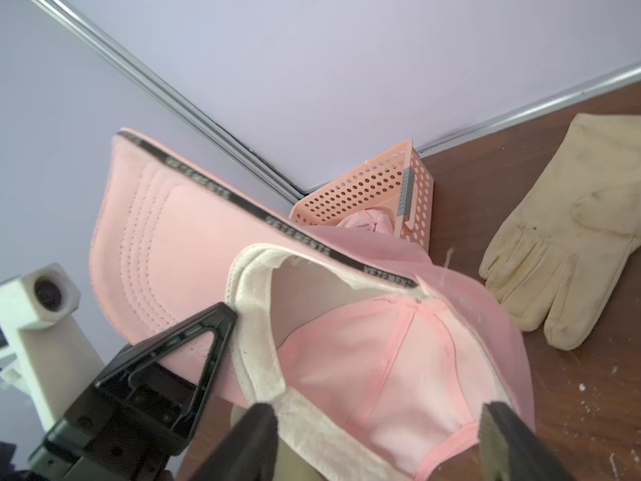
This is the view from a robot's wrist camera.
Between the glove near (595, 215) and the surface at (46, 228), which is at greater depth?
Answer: The surface at (46, 228)
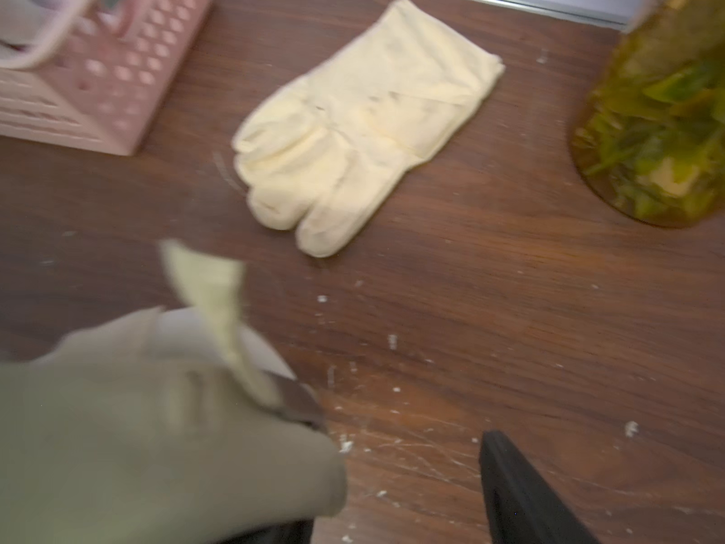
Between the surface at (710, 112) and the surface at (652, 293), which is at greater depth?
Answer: The surface at (652, 293)
